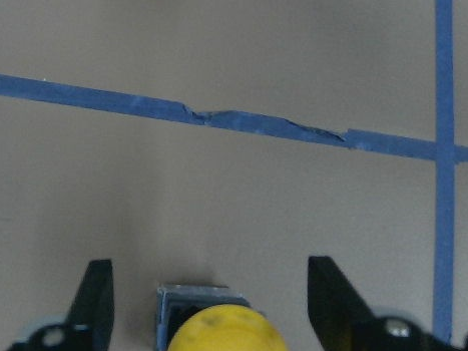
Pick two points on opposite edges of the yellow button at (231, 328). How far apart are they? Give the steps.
True size ≈ 2.8 cm
Opposite edges: (179, 328), (275, 328)
Size in the image = 275 - 179 = 96 px
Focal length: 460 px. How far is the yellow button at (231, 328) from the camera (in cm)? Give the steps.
Depth = focal length × true size / size in the image = 460 × 2.8 / 96 = 13.4 cm
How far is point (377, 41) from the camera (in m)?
0.240
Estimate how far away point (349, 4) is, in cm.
24.2
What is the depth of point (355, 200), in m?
0.222
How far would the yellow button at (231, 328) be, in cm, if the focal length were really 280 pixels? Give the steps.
Depth = focal length × true size / size in the image = 280 × 2.8 / 96 = 8.2 cm
